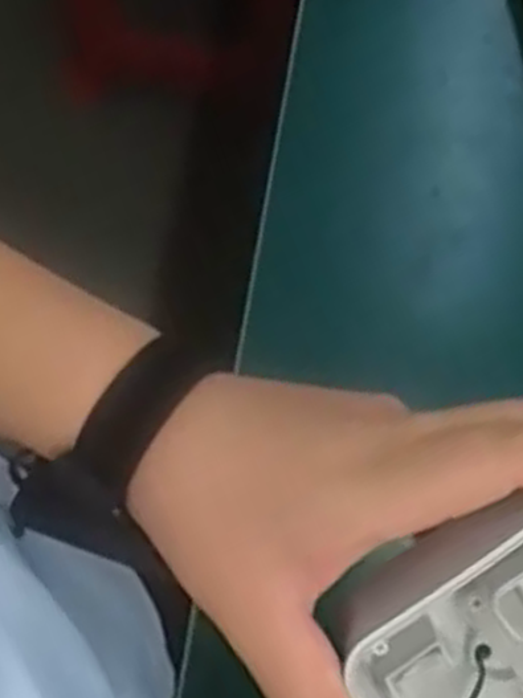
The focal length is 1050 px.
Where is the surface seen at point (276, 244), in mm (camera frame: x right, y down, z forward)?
(11, -76, 759)

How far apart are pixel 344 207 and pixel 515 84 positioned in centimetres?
14.2

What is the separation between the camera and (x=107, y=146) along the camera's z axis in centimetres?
147.0

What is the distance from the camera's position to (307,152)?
0.755 m

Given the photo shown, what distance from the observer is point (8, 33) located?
1.240 m

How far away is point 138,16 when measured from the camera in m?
1.261

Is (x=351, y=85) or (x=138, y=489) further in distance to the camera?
(x=351, y=85)

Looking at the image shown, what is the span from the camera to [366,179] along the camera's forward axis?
28.66 inches

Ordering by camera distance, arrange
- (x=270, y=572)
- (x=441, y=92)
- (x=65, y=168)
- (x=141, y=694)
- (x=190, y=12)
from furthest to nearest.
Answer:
(x=65, y=168)
(x=190, y=12)
(x=441, y=92)
(x=141, y=694)
(x=270, y=572)

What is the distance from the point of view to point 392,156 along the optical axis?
0.719 meters

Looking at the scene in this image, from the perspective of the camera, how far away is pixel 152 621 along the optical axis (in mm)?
450

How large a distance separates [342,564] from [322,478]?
28 mm

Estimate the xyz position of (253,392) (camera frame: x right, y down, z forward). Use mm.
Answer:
(-3, 14, 348)

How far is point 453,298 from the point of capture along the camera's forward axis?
70.2cm

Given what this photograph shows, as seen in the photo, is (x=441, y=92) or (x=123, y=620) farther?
(x=441, y=92)

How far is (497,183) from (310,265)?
0.140 meters

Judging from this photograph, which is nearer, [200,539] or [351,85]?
[200,539]

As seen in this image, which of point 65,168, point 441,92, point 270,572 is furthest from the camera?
point 65,168

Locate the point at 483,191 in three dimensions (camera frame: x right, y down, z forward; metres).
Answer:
(0.149, -0.106, 0.698)

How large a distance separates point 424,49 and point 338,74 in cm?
6.7

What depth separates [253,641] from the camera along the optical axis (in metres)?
0.313

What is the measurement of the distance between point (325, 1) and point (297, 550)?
53.8cm

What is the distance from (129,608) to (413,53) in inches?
17.42
